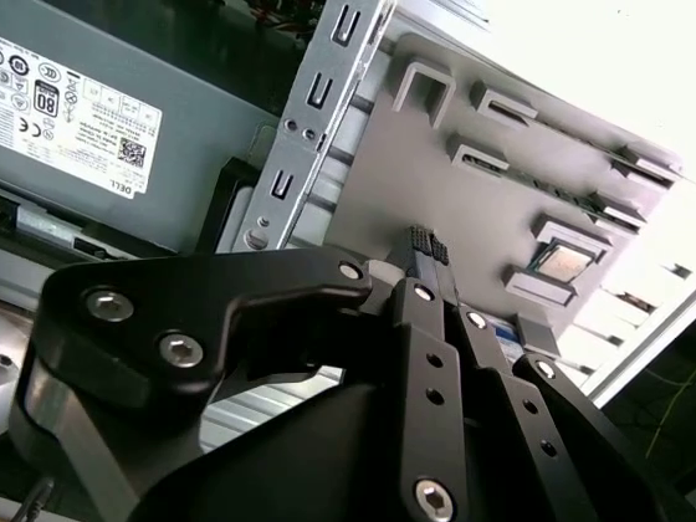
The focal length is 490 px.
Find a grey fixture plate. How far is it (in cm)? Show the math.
Location: (404, 183)
Opposite edges: (365, 136), (624, 247)
Size in the image = sqrt((624 - 365)^2 + (247 - 136)^2) = 282 px
Real size: about 21.3 cm
Distance = focal length * real size / size in the image = 490 * 21.3 / 282 = 37.0 cm
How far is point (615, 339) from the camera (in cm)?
43.6
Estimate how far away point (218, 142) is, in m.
0.193
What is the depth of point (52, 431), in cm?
7.7
